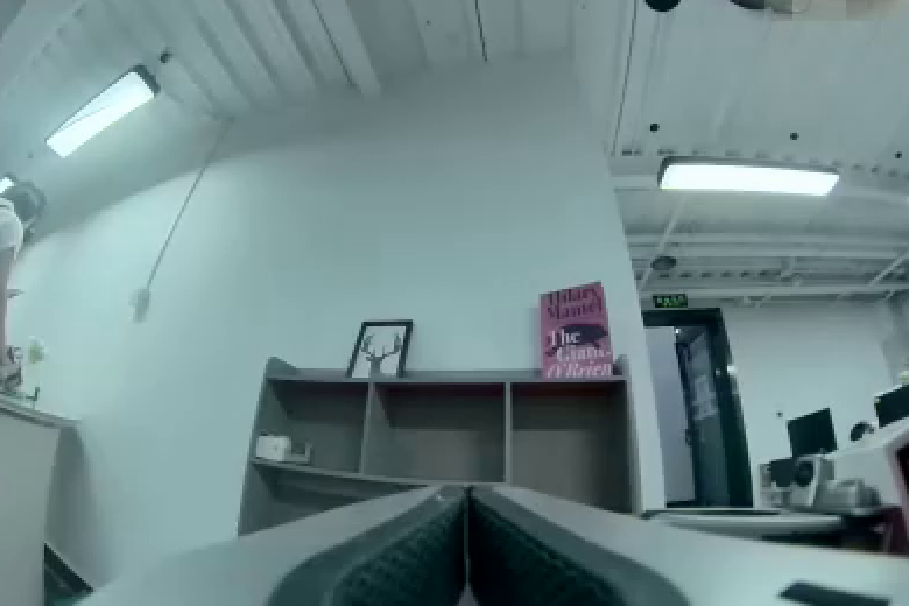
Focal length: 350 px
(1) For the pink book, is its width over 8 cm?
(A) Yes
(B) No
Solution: (A)
